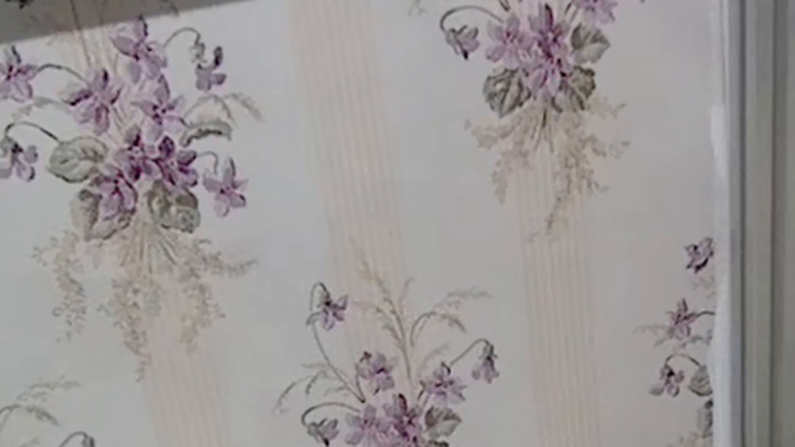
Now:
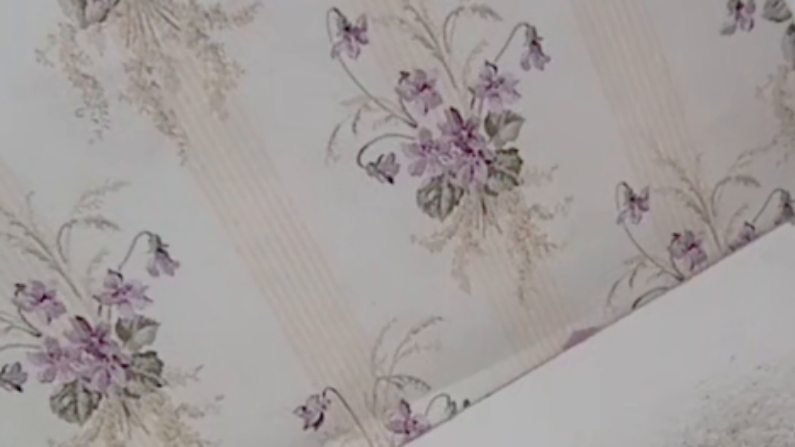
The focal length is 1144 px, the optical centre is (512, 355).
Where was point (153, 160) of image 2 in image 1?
[112, 371]
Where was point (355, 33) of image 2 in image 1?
[334, 308]
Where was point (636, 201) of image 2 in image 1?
out of view
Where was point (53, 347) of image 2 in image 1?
out of view
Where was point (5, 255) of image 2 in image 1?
out of view
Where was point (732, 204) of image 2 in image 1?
out of view
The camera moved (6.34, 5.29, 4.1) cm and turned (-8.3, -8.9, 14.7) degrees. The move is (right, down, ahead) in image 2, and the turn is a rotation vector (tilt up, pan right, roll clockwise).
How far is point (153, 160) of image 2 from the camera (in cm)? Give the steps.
In image 1: (112, 371)
Lens distortion: small, but non-square pixels can throw off triangulation
Depth by eye: about 57.2 cm
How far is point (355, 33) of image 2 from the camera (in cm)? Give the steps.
In image 1: (334, 308)
Lens distortion: small, but non-square pixels can throw off triangulation
Depth by eye: about 57.5 cm
